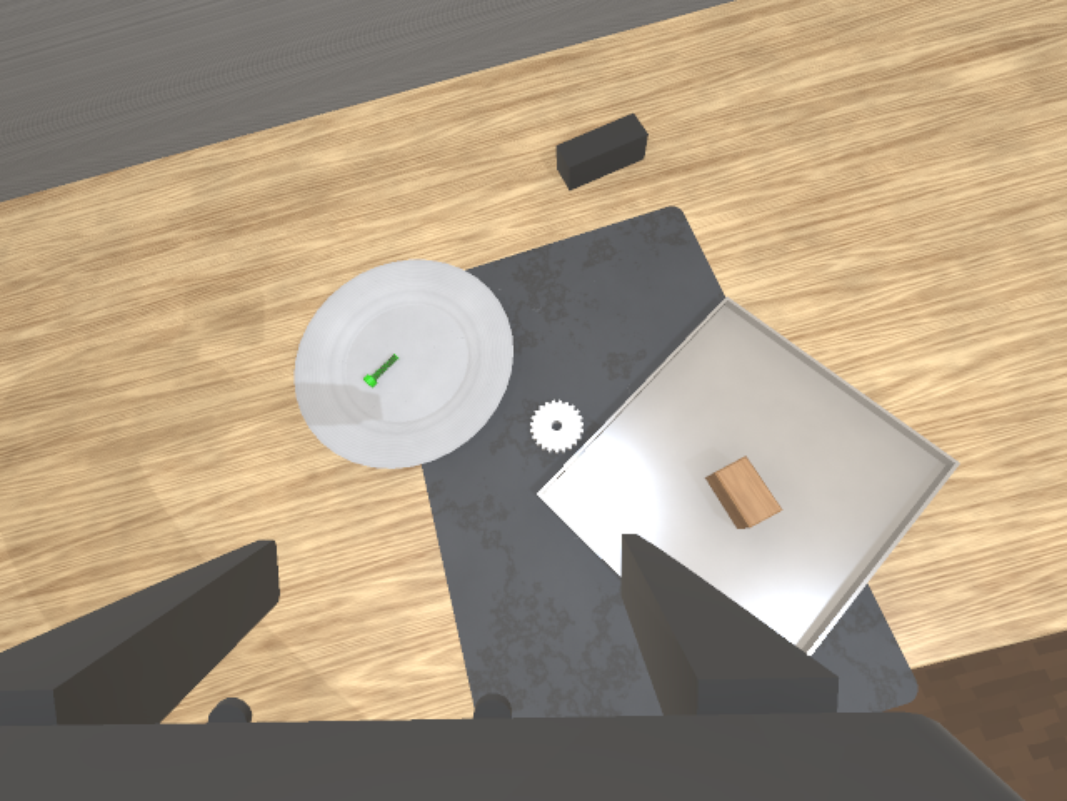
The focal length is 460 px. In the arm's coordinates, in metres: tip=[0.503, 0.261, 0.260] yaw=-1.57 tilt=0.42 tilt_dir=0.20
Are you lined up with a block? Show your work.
Block: at (742, 494)
Where the gripper would land: (536, 551)
Error right in the picture: about 0.157 m
Error up in the picture: about 0.038 m
Picture right, in the arm's axes = (cos(yaw), sin(yaw)) = (cos(-1.57), sin(-1.57)) = (0.001, -1.000)
Picture up, in the arm's axes = (-sin(yaw), cos(yaw)) = (1.000, 0.001)
Move = error right * picture right + error up * picture up = 0.157 * (0.001, -1.000) + 0.038 * (1.000, 0.001) = (0.038, -0.157) m
New position = tip + move = (0.503, 0.261) + (0.038, -0.157) = (0.541, 0.104) m
Length of the move = sqrt(0.038^2 + (-0.157)^2) = 0.162 m
Lined up (within 0.02 m)? 0.162 >= 0.02, so no
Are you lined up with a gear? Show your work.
Gear: at (561, 436)
Where the gripper would land: (536, 551)
Error right in the picture: about 0.024 m
Error up in the picture: about 0.094 m
Picture right, in the arm's axes = (cos(yaw), sin(yaw)) = (cos(-1.57), sin(-1.57)) = (0.001, -1.000)
Picture up, in the arm's axes = (-sin(yaw), cos(yaw)) = (1.000, 0.001)
Move = error right * picture right + error up * picture up = 0.024 * (0.001, -1.000) + 0.094 * (1.000, 0.001) = (0.094, -0.024) m
New position = tip + move = (0.503, 0.261) + (0.094, -0.024) = (0.597, 0.237) m
Length of the move = sqrt(0.094^2 + (-0.024)^2) = 0.097 m
Lined up (within 0.02 m)? 0.097 >= 0.02, so no
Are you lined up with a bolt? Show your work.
Bolt: at (379, 371)
Where the gripper would land: (536, 551)
Error right in the picture: about -0.141 m
Error up in the picture: about 0.160 m
Picture right, in the arm's axes = (cos(yaw), sin(yaw)) = (cos(-1.57), sin(-1.57)) = (0.001, -1.000)
Picture up, in the arm's axes = (-sin(yaw), cos(yaw)) = (1.000, 0.001)
Move = error right * picture right + error up * picture up = -0.141 * (0.001, -1.000) + 0.160 * (1.000, 0.001) = (0.160, 0.141) m
New position = tip + move = (0.503, 0.261) + (0.160, 0.141) = (0.663, 0.402) m
Length of the move = sqrt(0.160^2 + 0.141^2) = 0.213 m
Lined up (within 0.02 m)? 0.213 >= 0.02, so no
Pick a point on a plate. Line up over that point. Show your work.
Plate: at (427, 376)
Where the gripper would land: (536, 551)
Error right in the picture: about -0.098 m
Error up in the picture: about 0.156 m
Picture right, in the arm's axes = (cos(yaw), sin(yaw)) = (cos(-1.57), sin(-1.57)) = (0.001, -1.000)
Picture up, in the arm's axes = (-sin(yaw), cos(yaw)) = (1.000, 0.001)
Move = error right * picture right + error up * picture up = -0.098 * (0.001, -1.000) + 0.156 * (1.000, 0.001) = (0.156, 0.098) m
New position = tip + move = (0.503, 0.261) + (0.156, 0.098) = (0.659, 0.359) m
Length of the move = sqrt(0.156^2 + 0.098^2) = 0.184 m
Lined up before the move (within 0.02 m)? 0.184 >= 0.02, so no
